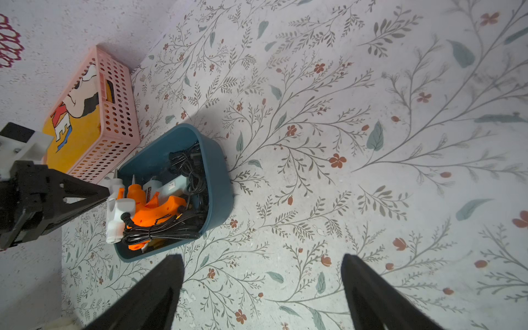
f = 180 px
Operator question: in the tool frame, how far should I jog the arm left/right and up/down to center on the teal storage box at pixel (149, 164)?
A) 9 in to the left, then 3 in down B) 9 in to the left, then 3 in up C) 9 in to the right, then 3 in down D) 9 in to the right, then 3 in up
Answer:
A)
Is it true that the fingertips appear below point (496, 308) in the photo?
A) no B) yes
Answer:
A)
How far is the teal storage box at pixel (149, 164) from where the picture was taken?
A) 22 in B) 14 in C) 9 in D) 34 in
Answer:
B)
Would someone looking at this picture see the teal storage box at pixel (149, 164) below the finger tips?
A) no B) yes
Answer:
A)
